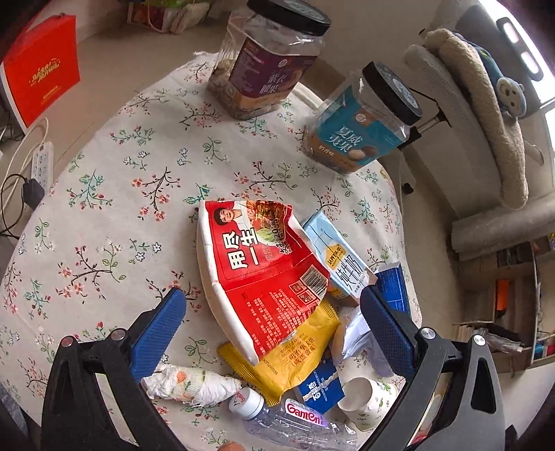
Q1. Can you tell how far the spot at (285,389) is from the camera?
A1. approximately 153 millimetres

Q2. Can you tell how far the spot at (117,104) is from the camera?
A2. approximately 430 millimetres

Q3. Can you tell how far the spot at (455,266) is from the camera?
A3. approximately 1135 millimetres

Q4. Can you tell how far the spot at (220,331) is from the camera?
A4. approximately 184 millimetres

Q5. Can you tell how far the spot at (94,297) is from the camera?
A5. approximately 137 millimetres

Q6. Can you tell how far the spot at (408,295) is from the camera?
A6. approximately 353 millimetres

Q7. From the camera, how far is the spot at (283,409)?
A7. approximately 142 millimetres

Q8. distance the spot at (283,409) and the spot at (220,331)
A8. approximately 97 millimetres

